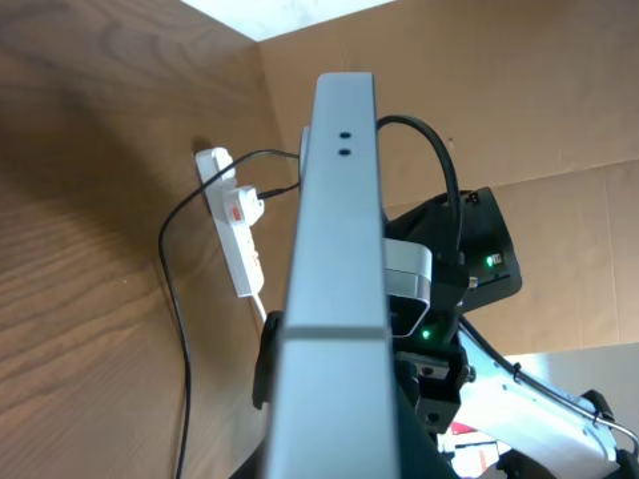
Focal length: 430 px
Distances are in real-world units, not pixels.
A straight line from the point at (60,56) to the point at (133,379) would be 281 millimeters long.
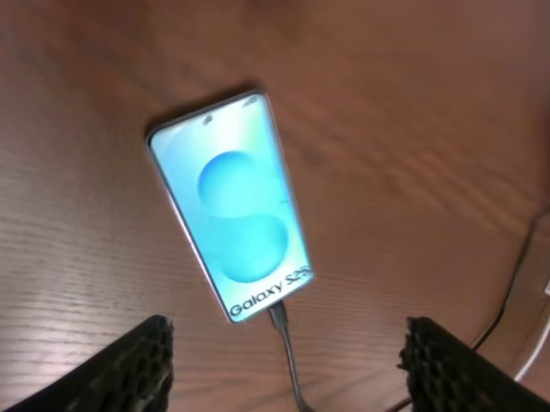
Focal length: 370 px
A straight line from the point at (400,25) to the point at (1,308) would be 291 millimeters long.
